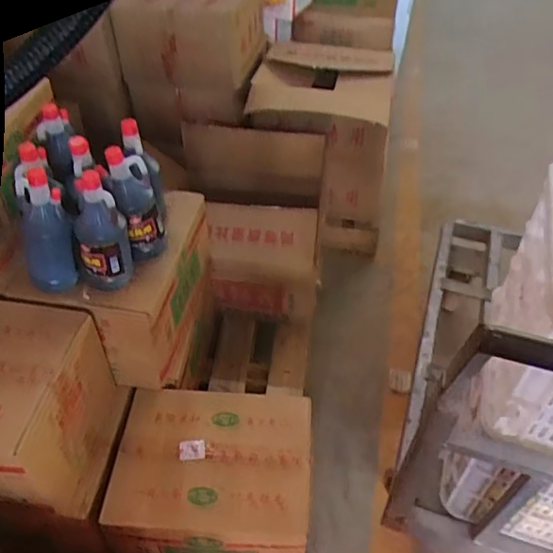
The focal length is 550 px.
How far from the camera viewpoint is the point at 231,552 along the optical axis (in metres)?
0.955

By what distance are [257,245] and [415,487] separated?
0.708m

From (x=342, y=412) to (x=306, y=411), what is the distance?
375 mm

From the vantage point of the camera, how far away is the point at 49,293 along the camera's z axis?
101.7 cm

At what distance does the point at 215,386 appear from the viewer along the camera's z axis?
1384 millimetres

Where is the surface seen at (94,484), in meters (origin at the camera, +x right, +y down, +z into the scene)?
(-0.317, 0.363, 0.963)

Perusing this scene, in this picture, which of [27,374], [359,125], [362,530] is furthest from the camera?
[359,125]

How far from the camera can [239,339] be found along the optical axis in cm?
144.6

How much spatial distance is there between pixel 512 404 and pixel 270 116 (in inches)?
46.34

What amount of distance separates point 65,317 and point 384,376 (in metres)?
0.904

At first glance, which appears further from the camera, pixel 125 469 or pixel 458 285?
pixel 458 285

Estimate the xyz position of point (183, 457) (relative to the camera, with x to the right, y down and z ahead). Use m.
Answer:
(-0.169, 0.329, 1.004)

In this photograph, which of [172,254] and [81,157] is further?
[172,254]

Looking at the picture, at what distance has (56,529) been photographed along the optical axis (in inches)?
38.54

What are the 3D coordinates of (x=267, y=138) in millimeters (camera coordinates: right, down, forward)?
(-26, -400, 1594)

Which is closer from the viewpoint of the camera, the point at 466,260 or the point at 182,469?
the point at 182,469

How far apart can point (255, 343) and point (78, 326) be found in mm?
592

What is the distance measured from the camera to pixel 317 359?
1471mm

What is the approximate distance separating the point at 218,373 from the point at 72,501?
1.731ft

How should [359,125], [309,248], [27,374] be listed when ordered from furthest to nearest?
[359,125] → [309,248] → [27,374]

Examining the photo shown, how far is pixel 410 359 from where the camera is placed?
1551 millimetres

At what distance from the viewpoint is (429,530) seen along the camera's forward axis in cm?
101.5

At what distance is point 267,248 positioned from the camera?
4.725ft
